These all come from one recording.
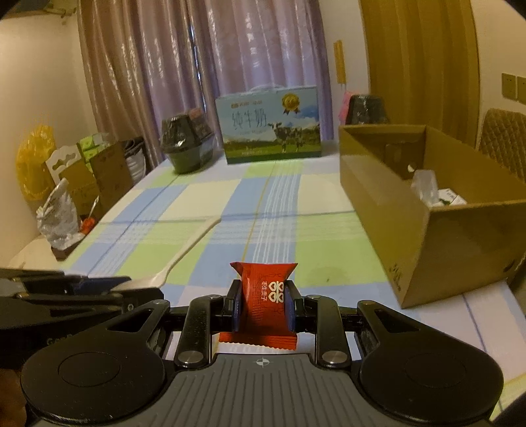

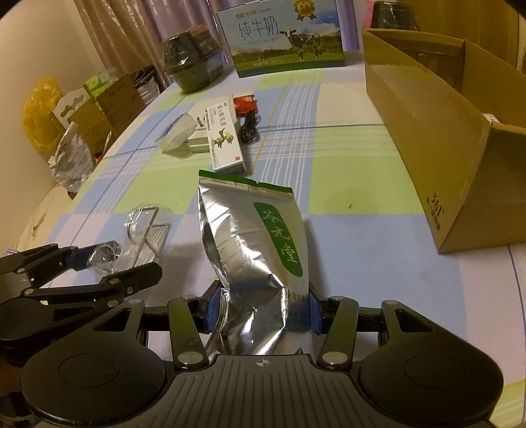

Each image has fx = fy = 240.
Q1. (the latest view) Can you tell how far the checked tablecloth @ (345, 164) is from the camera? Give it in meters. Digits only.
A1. 0.27

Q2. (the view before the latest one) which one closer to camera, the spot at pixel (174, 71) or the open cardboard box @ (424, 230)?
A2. open cardboard box @ (424, 230)

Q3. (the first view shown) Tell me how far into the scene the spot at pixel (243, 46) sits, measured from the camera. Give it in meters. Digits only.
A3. 1.25

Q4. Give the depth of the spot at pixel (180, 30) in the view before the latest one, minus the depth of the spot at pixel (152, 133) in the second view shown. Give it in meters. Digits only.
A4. 0.68

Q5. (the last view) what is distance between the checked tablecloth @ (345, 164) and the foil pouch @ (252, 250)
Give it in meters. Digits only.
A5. 0.21

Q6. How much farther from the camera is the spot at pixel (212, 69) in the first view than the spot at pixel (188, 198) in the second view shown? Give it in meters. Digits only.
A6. 1.03

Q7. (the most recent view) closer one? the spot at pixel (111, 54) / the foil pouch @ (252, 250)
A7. foil pouch @ (252, 250)

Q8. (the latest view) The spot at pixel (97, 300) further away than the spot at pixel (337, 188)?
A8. no

